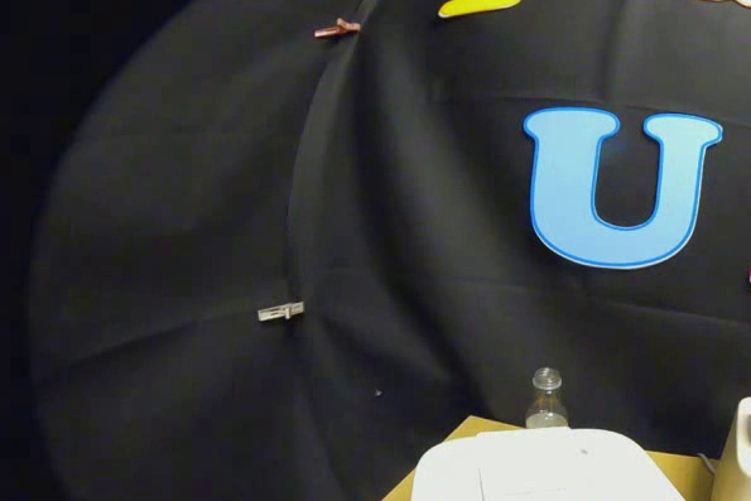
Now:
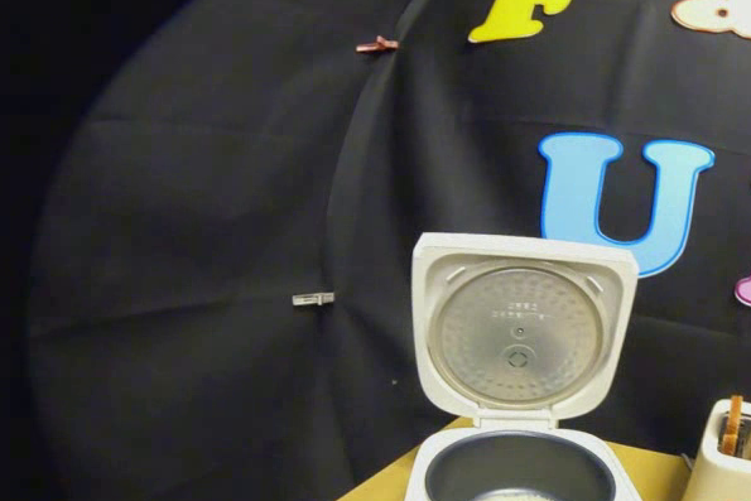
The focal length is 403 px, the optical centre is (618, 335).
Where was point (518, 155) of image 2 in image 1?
[500, 136]
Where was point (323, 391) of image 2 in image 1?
[305, 410]
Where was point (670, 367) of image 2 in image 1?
[681, 361]
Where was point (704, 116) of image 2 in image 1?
[709, 88]
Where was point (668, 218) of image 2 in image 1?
[674, 200]
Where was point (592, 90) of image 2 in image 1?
[582, 61]
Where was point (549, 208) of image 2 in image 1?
[539, 193]
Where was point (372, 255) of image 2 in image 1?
[341, 257]
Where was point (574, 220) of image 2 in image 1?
[568, 205]
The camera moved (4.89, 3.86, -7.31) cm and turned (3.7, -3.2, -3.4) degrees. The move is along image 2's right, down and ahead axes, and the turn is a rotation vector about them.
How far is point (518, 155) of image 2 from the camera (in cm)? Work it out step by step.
Match in image 1: (500, 136)
Lens distortion: too large to triangulate
Depth by eye: about 72.6 cm
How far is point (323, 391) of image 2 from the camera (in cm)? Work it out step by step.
Match in image 1: (305, 410)
Lens distortion: too large to triangulate
Depth by eye: about 78.5 cm
